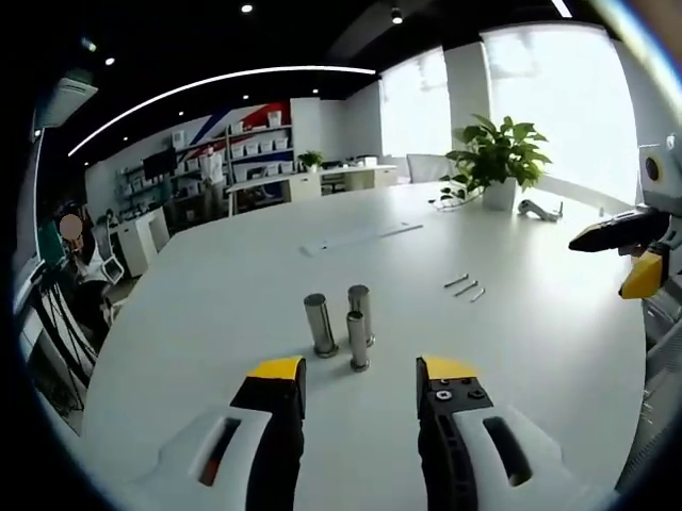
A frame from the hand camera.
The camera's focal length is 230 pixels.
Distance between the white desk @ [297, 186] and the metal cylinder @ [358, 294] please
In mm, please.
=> 2777
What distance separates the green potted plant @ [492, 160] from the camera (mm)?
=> 603
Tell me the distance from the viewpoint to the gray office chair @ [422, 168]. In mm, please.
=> 1586
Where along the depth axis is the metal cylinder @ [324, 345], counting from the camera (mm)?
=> 202
